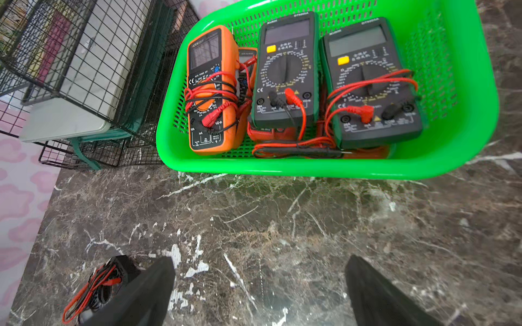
Operator: How far must the jaws travel forward to reach the level of the green basket at <282, 169>?
A) 113 cm B) 11 cm C) 24 cm D) 52 cm
Robot: B
Operator: How far must the jaws travel forward to reach the level of the orange meter at <211, 90>?
A) 36 cm B) 20 cm
Robot: B
Operator: How far must the jaws travel forward to reach the level of the dark-green meter at <285, 70>?
A) 19 cm B) 13 cm
Robot: A
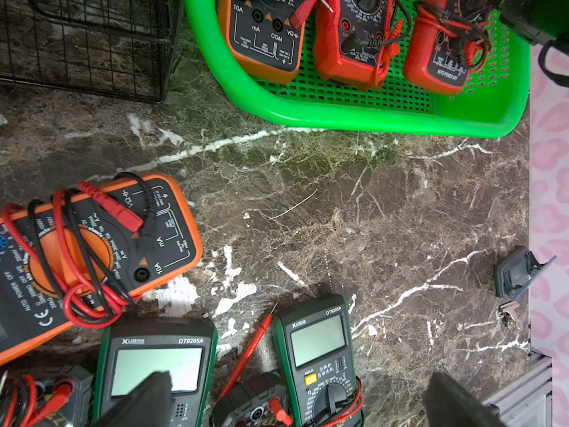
Operator: How far must the jaws travel forward to reach the level of the orange multimeter at <89, 250>?
A) 13 cm B) 9 cm
Robot: B
